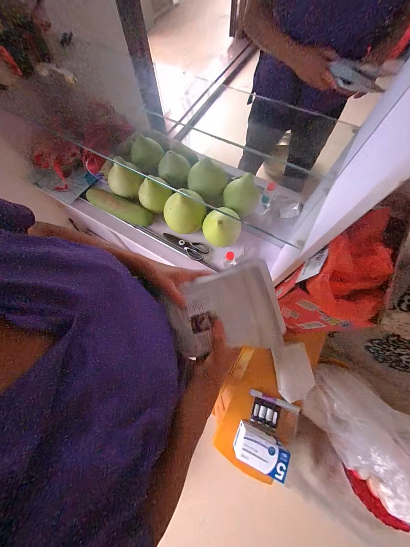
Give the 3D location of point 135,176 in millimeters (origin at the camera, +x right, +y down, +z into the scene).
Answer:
(-311, -438, 875)

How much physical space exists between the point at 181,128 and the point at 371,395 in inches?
95.54

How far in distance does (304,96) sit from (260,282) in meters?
0.866

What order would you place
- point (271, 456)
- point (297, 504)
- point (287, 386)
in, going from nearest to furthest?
point (271, 456) → point (287, 386) → point (297, 504)

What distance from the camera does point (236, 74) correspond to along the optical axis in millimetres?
1888

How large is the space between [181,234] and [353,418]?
81.6 cm

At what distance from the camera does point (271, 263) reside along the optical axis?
802mm

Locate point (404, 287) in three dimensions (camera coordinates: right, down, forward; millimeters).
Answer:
(503, 32, 529)

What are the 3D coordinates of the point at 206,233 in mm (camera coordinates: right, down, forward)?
(5, -161, 789)

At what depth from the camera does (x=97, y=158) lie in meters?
0.804

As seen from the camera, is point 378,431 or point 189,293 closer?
point 189,293

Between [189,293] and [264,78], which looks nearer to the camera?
[189,293]

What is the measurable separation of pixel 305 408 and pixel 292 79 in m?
1.185

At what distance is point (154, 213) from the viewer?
0.844 m

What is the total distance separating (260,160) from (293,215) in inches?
22.83

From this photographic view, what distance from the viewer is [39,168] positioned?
0.857m

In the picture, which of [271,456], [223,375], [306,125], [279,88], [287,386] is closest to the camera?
[223,375]

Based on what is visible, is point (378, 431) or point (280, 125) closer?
point (378, 431)

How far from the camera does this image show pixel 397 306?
535 millimetres

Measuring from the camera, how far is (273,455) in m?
0.583

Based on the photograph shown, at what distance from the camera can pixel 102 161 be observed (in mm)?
814

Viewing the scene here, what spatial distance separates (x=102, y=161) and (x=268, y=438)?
44.89 inches

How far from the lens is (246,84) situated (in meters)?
1.865
